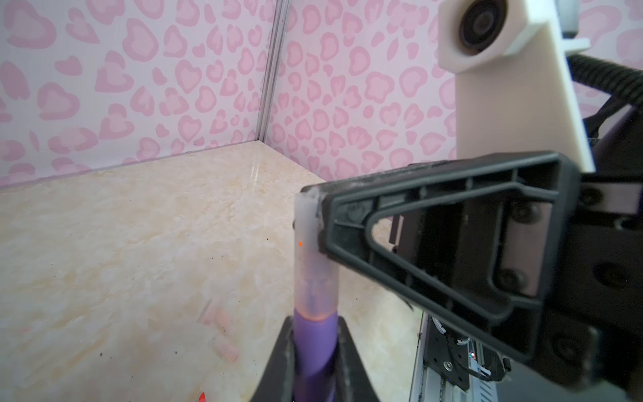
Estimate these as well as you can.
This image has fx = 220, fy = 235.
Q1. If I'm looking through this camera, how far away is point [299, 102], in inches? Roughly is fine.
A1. 32 in

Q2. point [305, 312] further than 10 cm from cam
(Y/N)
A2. N

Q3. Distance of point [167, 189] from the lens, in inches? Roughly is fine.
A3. 20 in

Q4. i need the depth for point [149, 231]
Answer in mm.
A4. 410 mm

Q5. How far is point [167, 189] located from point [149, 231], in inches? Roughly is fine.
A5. 5 in

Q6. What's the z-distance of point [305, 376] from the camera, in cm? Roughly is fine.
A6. 7 cm

